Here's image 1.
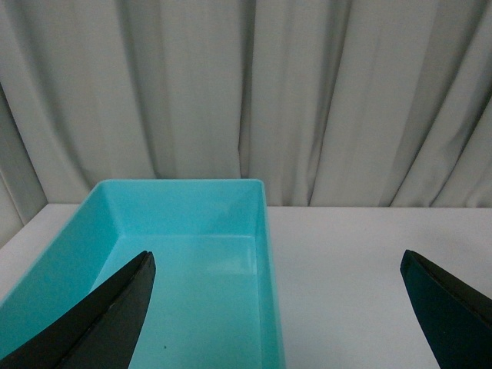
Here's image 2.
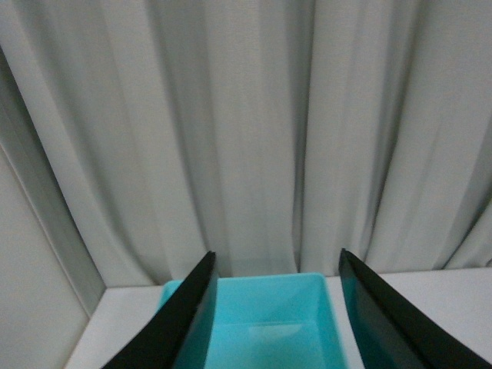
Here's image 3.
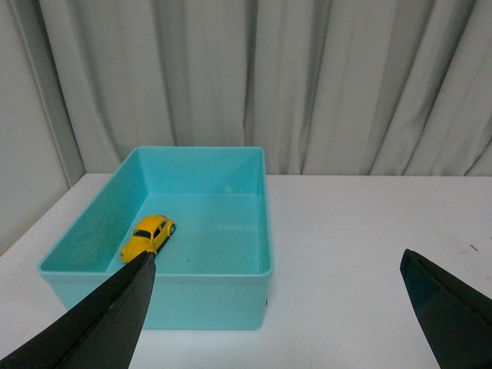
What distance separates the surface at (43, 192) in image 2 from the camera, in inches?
about 17.7 in

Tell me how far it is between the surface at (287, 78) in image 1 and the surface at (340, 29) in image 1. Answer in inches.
about 3.6 in

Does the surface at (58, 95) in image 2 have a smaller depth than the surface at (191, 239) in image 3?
yes

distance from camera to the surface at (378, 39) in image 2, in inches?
about 13.5 in

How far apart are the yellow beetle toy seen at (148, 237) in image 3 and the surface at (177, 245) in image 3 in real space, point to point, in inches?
about 2.4 in

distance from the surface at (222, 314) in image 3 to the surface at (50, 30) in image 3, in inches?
about 21.0 in

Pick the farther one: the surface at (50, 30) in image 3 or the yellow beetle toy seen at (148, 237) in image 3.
the surface at (50, 30) in image 3

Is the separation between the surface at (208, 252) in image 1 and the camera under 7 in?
no

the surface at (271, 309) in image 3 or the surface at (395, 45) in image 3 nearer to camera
the surface at (271, 309) in image 3

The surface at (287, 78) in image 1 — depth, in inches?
about 16.9 in

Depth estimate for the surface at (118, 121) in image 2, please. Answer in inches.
about 16.0 in

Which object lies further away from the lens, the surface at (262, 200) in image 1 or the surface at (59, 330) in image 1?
the surface at (262, 200) in image 1

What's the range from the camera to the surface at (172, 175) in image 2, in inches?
about 16.8 in

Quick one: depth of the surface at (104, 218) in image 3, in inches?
about 17.1 in

